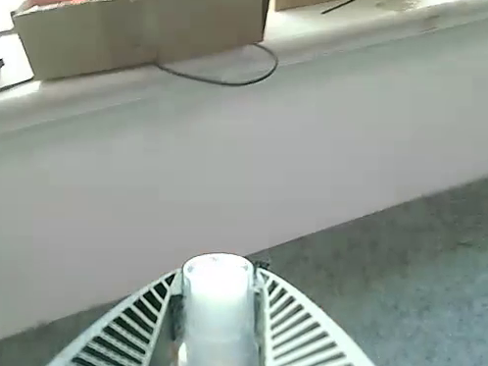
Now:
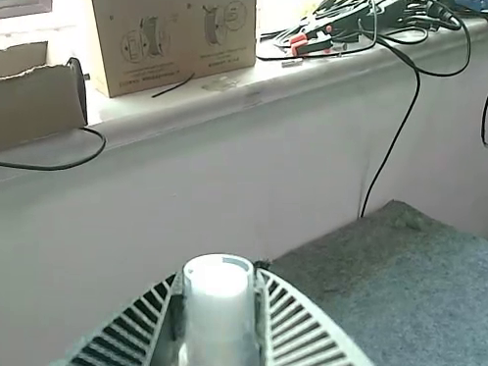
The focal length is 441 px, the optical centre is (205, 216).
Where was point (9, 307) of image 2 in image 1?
[155, 209]
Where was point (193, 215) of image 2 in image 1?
[335, 145]
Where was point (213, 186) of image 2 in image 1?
[362, 117]
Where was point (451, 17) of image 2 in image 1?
out of view
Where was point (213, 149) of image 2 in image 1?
[371, 77]
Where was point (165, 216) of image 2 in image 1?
[307, 143]
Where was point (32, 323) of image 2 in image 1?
[172, 226]
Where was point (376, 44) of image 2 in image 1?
out of view
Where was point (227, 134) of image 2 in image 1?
[391, 62]
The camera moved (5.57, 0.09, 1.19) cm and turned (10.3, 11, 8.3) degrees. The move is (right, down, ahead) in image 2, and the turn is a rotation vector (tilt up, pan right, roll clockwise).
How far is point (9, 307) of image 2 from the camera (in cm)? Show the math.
Same point in image 1: (155, 209)
Lens distortion: small
Corrected for the turn = (155, 209) rotated by (-10.3, -11, -8.3) degrees = (70, 304)
Parallax in x = 70 - 9 = 61 px
Pixels from centre = 70 - 205 = -135 px
Depth = (focal length × move right - pixels from centre × move ahead) / parallax = (441 × 5.57 - (-135) × 1.19) / 61 = (2456.37 - (-160.65)) / 61 = 2617.02 / 61 = 42.9 cm
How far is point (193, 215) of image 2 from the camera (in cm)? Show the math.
Same point in image 1: (335, 145)
Lens distortion: small
Corrected for the turn = (335, 145) rotated by (-10.3, -11, -8.3) degrees = (240, 215)
Parallax in x = 240 - 193 = 47 px
Pixels from centre = 240 - 205 = 35 px
Depth = (focal length × move right - pixels from centre × move ahead) / parallax = (441 × 5.57 - 35 × 1.19) / 47 = (2456.37 - 41.65) / 47 = 2414.72 / 47 = 51.4 cm
